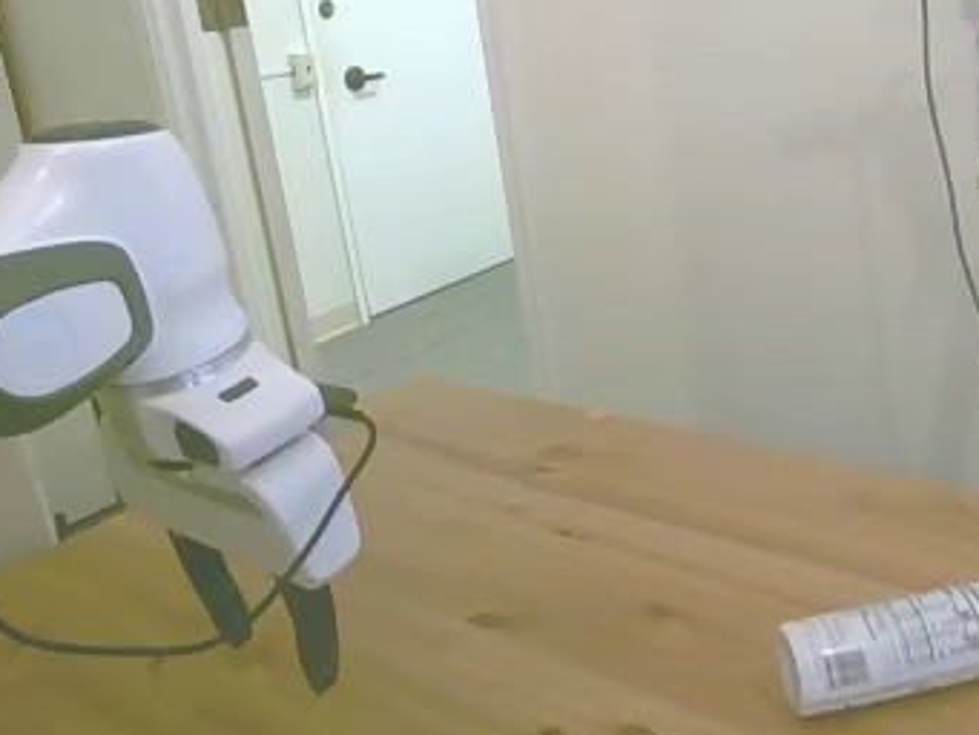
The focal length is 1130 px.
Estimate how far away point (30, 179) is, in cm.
55.5
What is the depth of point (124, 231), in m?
0.567
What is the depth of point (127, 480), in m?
0.704
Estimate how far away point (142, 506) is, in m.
0.705
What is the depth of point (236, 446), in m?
0.575
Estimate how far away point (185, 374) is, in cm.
59.9
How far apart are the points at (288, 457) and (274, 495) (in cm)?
2.2
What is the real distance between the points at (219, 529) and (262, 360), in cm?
10.4
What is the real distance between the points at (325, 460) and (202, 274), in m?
0.119
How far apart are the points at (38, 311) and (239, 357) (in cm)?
12.4
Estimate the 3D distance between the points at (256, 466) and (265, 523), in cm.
4.0
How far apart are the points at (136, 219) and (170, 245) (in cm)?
2.2
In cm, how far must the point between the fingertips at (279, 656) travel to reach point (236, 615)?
4.3
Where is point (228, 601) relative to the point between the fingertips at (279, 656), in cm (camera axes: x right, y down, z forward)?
-3.7, -3.0, 1.5
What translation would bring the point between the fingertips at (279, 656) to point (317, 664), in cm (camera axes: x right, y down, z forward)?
3.3, -0.9, -4.0
